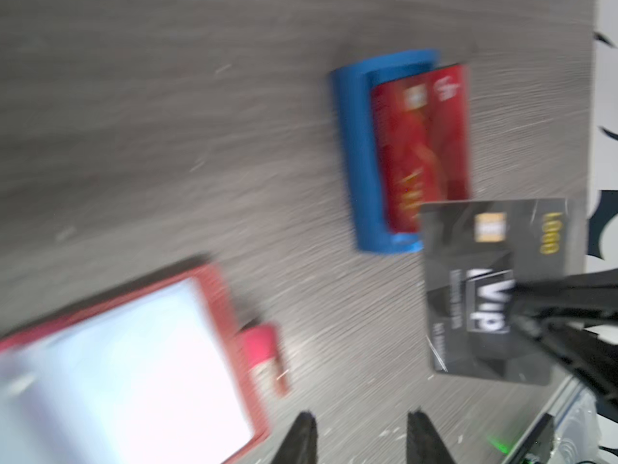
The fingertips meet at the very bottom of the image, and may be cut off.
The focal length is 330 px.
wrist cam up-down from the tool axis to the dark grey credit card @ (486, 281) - 23 mm up
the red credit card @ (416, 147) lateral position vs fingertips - 37 mm to the right
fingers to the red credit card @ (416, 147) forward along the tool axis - 127 mm
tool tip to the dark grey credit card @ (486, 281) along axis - 43 mm
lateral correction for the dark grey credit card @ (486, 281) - 51 mm to the right
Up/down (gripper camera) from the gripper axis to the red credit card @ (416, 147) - up
